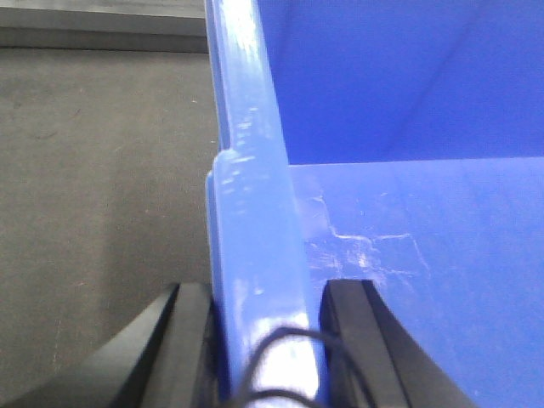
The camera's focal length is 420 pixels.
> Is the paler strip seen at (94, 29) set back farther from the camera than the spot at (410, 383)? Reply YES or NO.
YES
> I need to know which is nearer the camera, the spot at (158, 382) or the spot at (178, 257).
The spot at (158, 382)
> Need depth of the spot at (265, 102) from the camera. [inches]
About 5 inches
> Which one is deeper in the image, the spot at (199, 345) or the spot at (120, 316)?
The spot at (120, 316)
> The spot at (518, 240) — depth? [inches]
About 13 inches
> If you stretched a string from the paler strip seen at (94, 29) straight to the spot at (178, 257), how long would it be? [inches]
About 22 inches
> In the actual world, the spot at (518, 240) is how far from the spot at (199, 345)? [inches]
About 13 inches
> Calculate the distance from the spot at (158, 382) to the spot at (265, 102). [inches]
About 3 inches
